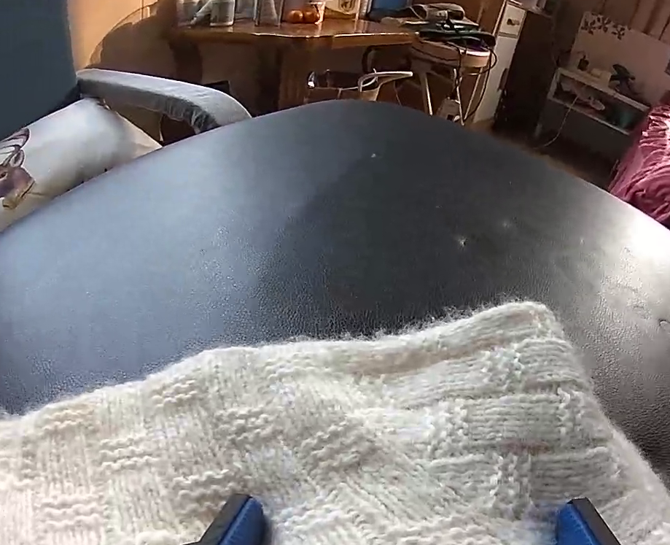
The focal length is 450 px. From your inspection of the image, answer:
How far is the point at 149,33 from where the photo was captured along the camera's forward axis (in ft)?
3.450

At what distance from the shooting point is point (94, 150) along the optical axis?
618 millimetres

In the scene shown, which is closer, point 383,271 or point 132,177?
point 383,271

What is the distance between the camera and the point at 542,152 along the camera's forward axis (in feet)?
6.904

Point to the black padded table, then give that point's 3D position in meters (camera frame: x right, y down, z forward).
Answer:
(263,217), at (-0.052, -0.041, 0.322)

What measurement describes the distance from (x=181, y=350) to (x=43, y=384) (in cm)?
8.0

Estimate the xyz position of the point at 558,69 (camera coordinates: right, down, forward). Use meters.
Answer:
(1.154, -1.207, 2.116)

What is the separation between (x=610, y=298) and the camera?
289mm

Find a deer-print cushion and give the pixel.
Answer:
(1, 179)

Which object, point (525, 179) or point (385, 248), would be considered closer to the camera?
point (385, 248)

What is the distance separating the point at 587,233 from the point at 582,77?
7.449 ft

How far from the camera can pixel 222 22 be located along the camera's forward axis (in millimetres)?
1032

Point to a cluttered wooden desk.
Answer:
(301, 35)

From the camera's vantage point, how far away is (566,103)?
213.4 centimetres

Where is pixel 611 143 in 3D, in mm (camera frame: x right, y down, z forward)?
(1430, -789, 2052)

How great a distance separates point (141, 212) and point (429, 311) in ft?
0.740

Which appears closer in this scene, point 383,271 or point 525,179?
point 383,271

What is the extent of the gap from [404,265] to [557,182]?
0.886 ft

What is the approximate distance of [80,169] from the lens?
0.595m

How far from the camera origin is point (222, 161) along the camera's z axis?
0.397 m

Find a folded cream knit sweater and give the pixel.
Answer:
(293, 472)
